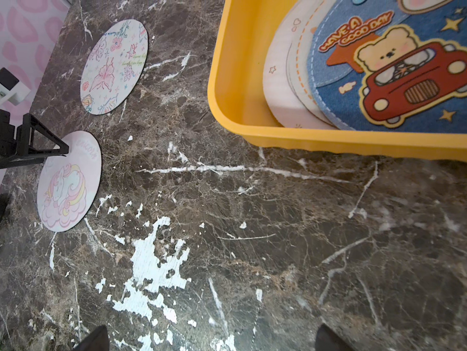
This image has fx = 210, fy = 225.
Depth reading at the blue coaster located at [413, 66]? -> 18.0 cm
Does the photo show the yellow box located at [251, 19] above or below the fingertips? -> above
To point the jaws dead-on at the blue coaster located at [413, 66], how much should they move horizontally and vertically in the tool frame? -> right by 16.6 cm, up by 9.6 cm
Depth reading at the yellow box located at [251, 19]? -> 25.6 cm
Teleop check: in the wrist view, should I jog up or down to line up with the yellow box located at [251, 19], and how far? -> up by 14.5 cm
